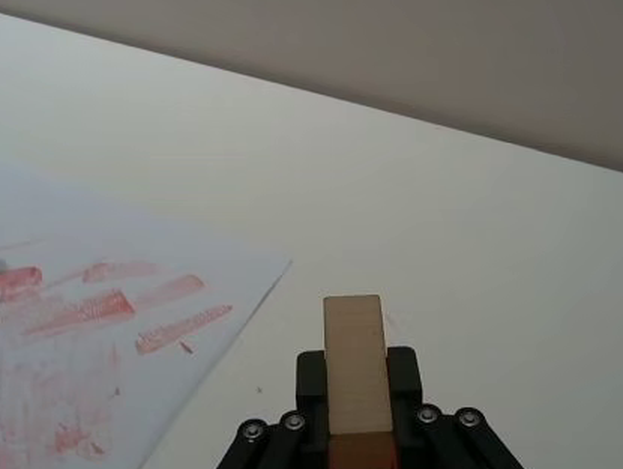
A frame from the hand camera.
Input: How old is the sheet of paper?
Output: Can't tell from the photo.
Input: Identify the one closer to the camera: the spot at pixel x=203, y=319 or the spot at x=355, y=373.
Output: spot at x=355, y=373
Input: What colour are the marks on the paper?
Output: The marks are red.
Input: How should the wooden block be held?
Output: Grip it firmly by its two opposite sides so it doesn't slip or twist.
